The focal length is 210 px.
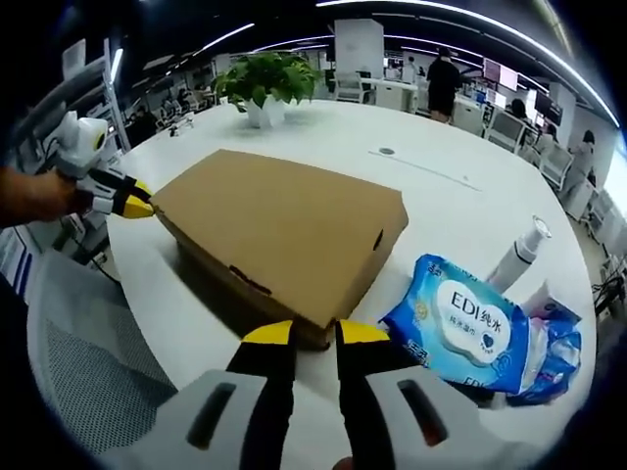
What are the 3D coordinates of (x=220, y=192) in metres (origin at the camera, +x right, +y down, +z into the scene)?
(-0.104, -0.044, 0.210)

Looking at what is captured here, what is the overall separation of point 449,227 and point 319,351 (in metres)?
0.261

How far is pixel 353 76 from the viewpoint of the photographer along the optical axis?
2.505 m

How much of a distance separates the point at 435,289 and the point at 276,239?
0.152 meters

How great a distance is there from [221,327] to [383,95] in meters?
3.249

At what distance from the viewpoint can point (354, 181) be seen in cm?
20.0

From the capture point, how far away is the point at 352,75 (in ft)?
8.201

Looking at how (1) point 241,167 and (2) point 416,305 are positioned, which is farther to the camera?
(1) point 241,167

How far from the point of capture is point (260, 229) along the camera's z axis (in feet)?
0.536

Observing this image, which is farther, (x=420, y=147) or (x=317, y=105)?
(x=317, y=105)

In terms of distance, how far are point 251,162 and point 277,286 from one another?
0.191 m

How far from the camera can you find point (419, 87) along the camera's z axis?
206.0cm

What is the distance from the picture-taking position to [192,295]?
0.220 meters

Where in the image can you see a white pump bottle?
(519, 253)

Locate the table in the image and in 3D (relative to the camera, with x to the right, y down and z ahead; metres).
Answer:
(470, 187), at (0.348, -0.098, 0.355)

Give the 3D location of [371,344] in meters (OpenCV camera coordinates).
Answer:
(0.026, 0.052, 0.083)

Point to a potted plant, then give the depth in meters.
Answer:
[260,78], 0.500 meters

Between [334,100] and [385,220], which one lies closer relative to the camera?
[385,220]

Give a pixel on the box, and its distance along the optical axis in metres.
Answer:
(284,235), 0.157 metres

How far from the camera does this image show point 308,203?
0.595 feet

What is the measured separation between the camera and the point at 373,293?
215 millimetres
